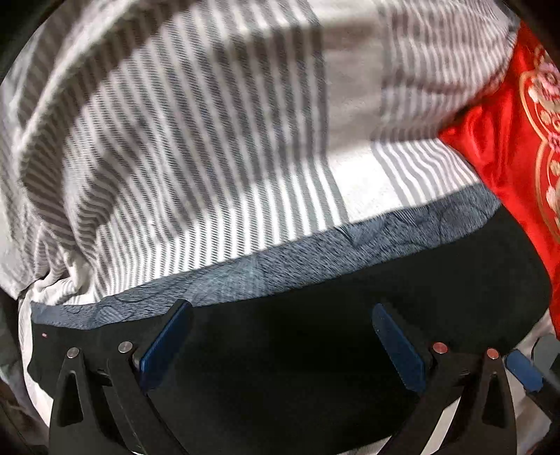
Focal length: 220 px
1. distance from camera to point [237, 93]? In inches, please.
~5 in
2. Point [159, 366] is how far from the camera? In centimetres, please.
~7 cm
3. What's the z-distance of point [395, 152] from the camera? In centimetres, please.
~19 cm
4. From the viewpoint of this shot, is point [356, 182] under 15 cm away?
No
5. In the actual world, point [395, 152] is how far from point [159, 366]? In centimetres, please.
~26 cm
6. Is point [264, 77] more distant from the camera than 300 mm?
No
